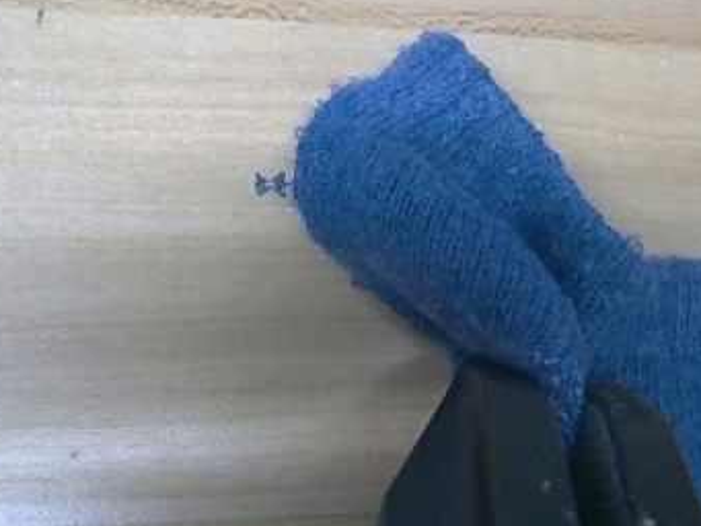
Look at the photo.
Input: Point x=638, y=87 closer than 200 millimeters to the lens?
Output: Yes
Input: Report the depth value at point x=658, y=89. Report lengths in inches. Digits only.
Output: 5.5
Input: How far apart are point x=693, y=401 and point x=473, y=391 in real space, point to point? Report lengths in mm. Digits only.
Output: 46
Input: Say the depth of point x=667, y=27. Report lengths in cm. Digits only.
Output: 14.2
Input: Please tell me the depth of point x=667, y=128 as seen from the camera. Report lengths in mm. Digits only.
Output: 136
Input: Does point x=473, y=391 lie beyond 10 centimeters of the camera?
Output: No
